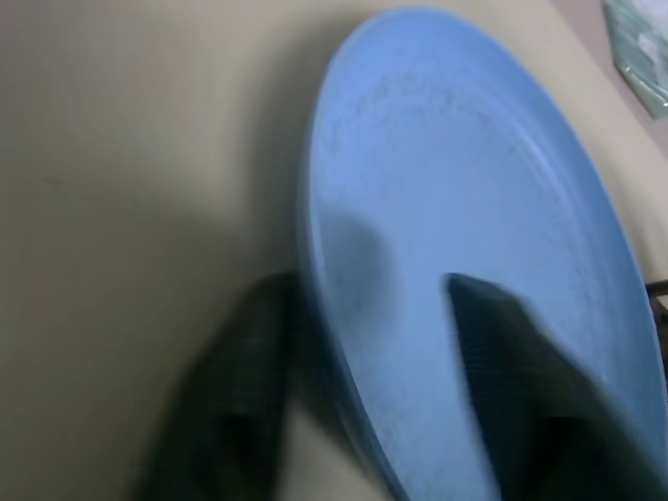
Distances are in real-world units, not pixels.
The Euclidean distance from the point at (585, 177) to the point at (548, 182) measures 2.3 centimeters.
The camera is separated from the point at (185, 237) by 8.9 centimeters.
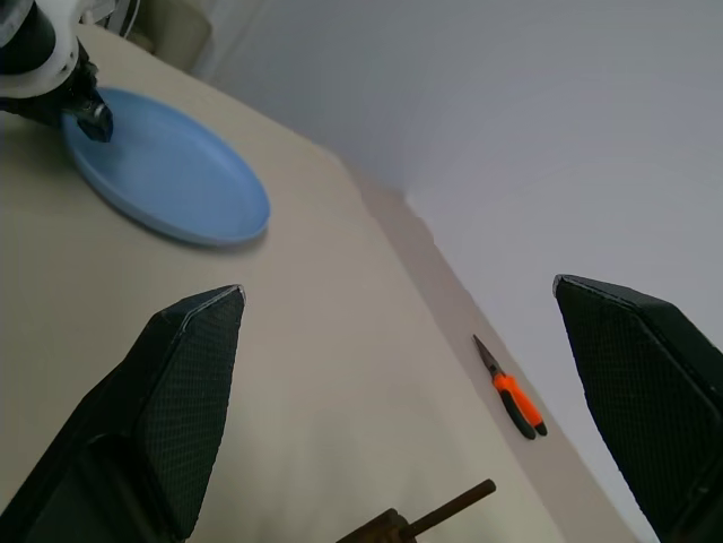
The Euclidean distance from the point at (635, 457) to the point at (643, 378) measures 1.4 centimeters.
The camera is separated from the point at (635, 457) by 7.3 centimeters.
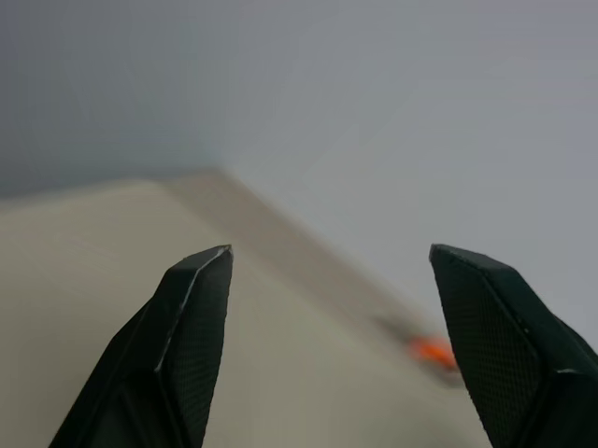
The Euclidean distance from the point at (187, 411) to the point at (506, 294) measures 6.2 centimeters.
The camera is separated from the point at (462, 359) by 8.4 centimeters.
